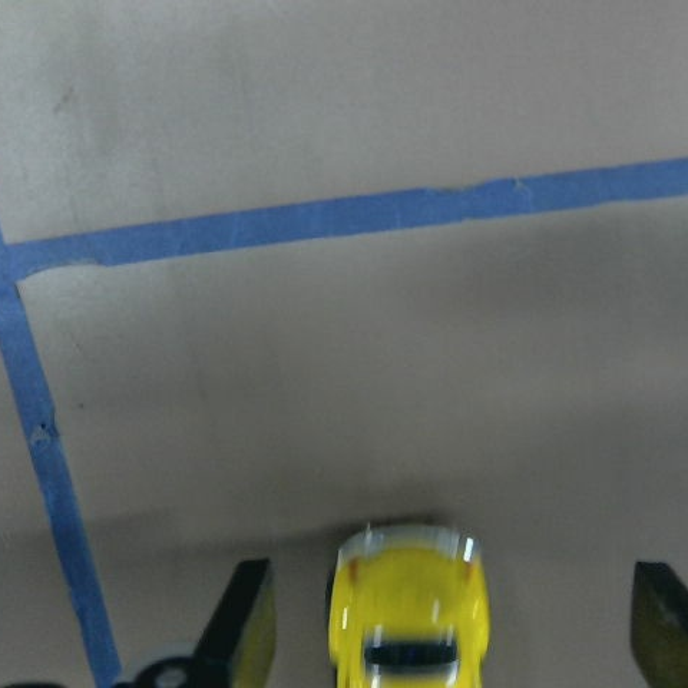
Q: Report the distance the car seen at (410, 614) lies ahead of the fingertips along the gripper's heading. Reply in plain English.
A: About 1.7 centimeters.
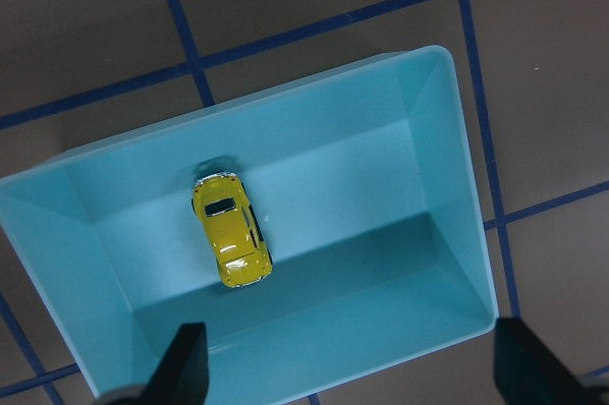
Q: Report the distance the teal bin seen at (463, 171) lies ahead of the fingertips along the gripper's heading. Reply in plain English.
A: About 19.9 centimeters.
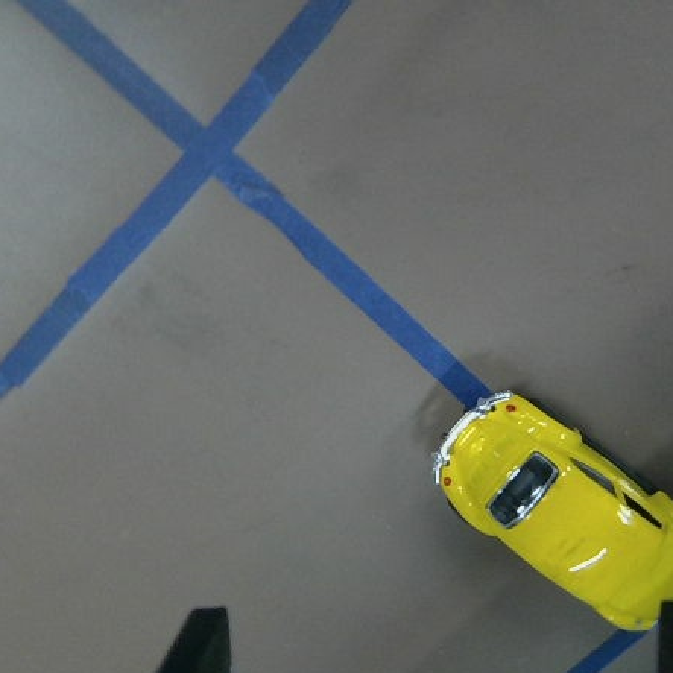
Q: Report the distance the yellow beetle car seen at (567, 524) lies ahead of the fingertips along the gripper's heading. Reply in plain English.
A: About 6.5 centimeters.
